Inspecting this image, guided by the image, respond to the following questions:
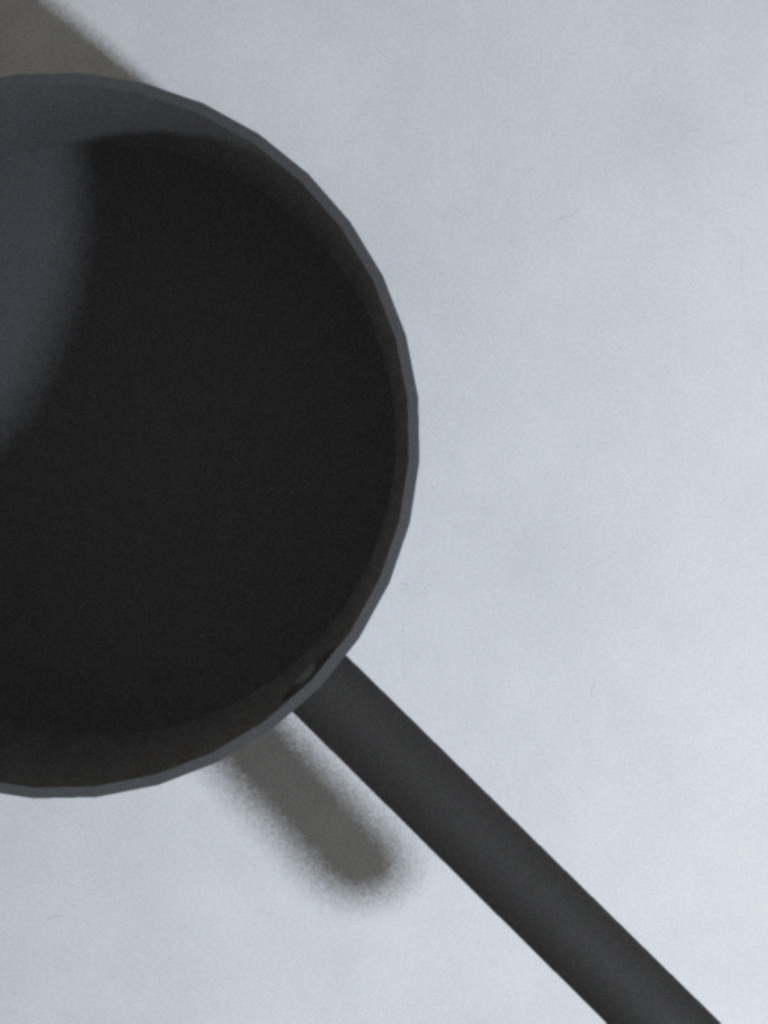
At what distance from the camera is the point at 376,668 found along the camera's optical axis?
847 mm

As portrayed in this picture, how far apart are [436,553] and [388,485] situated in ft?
0.088

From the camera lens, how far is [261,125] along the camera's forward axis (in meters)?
0.844

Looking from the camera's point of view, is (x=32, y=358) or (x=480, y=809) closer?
(x=480, y=809)

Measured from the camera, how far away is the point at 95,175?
2.756 feet

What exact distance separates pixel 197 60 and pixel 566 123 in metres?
0.119

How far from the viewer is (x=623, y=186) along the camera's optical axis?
2.770ft

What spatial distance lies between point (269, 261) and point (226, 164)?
37 millimetres

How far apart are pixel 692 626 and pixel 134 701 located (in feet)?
0.588

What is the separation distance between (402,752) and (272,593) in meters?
0.128

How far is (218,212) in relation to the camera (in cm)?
84.0

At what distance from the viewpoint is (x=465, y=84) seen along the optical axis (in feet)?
2.768

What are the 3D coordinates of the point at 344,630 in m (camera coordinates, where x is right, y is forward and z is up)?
(-0.011, 0.760, -0.034)

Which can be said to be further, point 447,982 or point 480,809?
point 447,982

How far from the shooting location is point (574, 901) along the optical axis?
28.31 inches

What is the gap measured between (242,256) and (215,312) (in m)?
0.020

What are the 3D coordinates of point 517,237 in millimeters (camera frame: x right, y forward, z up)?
(42, 845, 87)

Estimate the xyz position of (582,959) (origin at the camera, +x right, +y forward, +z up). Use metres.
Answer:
(0.053, 0.715, -0.120)

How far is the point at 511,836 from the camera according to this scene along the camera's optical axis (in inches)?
28.50

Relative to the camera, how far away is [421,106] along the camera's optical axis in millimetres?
844

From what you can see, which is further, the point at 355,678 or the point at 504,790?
the point at 504,790
